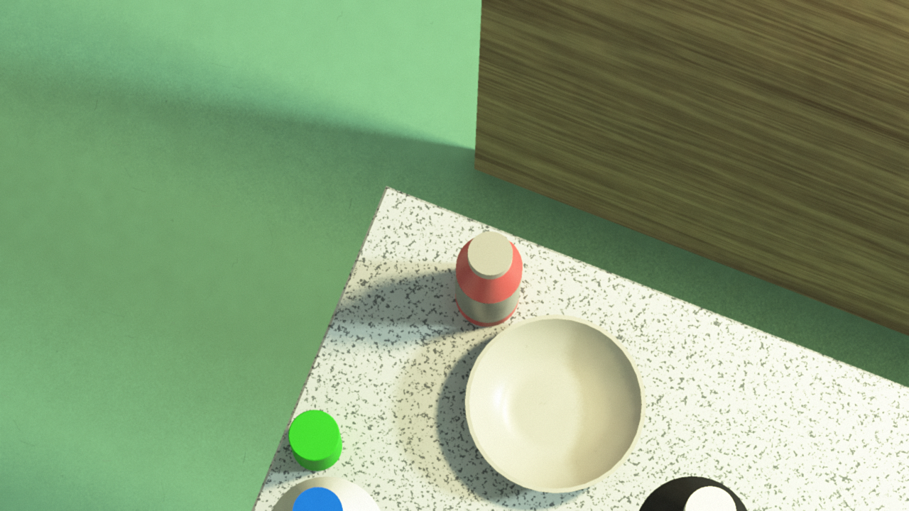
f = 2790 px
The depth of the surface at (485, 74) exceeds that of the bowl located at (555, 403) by 49 cm.
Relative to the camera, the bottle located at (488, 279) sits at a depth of 187 cm.
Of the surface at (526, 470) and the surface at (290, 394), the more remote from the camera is the surface at (290, 394).
